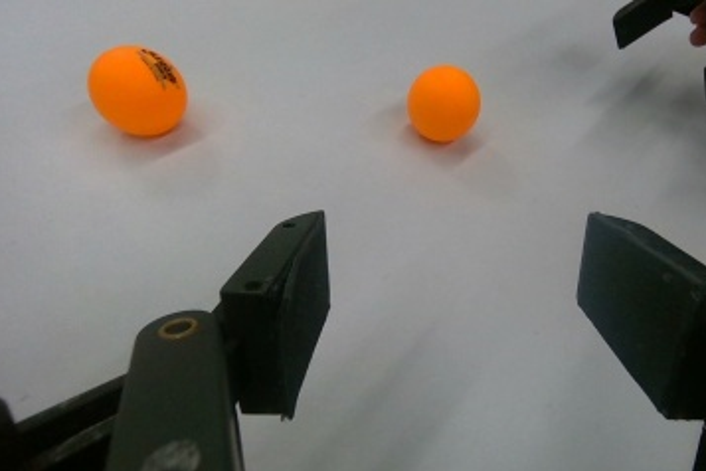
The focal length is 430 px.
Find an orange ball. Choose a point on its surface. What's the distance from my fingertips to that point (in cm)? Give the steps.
Where the fingertips would meet: pixel (449, 245), depth ≈ 11.2 cm
Orange ball: pixel (135, 82), depth ≈ 18.8 cm
Forward = object depth − fingertip depth = 18.8 − 11.2 = 7.6 cm
Right of the fingertips ≈ -13.2 cm
Down from the fingertips ≈ -7.1 cm
Straight-line distance = √(forward² + right² + down²) = √(7.6² + (-13.2)² + (-7.1)²) = 16.8 cm
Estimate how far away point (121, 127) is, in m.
0.20
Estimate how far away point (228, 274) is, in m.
0.17
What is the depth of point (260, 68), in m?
0.27
